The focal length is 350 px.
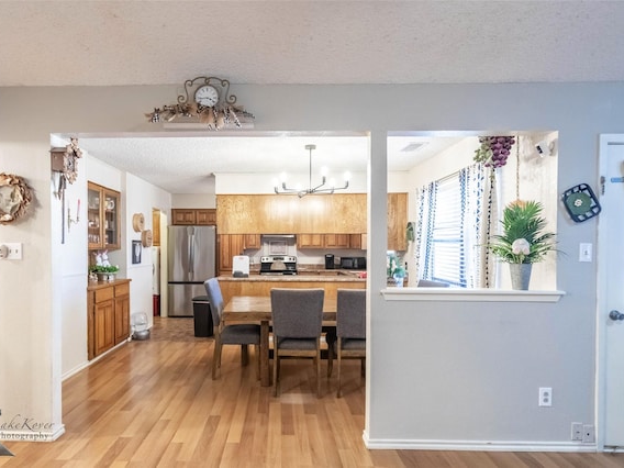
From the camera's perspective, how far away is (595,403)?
234 centimetres

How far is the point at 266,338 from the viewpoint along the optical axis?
3.37 meters

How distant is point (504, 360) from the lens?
235cm

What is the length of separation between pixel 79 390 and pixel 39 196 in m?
1.94

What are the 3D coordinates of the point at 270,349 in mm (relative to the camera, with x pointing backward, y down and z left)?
(-4297, 1422, 511)

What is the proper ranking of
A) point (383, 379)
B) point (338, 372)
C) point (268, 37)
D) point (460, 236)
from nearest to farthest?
point (268, 37), point (383, 379), point (338, 372), point (460, 236)

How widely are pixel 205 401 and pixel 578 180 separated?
128 inches

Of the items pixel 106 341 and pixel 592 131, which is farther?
pixel 106 341

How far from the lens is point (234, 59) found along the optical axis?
2086mm

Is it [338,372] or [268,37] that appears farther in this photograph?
[338,372]

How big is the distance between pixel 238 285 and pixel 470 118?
3.72 m

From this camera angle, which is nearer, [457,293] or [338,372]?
[457,293]

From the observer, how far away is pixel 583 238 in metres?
2.34

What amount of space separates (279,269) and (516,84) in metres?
4.42

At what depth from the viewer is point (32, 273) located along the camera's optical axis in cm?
230

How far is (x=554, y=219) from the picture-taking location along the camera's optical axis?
7.75ft

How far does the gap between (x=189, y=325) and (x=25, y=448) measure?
11.9ft

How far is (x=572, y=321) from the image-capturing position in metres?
2.35

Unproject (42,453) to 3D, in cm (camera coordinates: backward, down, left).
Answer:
(-219, 140, 173)

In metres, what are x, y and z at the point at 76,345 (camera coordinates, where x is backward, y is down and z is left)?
(-3.68, 1.20, 2.53)

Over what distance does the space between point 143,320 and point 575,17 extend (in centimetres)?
549

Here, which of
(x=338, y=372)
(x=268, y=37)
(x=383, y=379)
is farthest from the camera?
(x=338, y=372)

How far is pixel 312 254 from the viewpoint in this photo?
6.34 meters
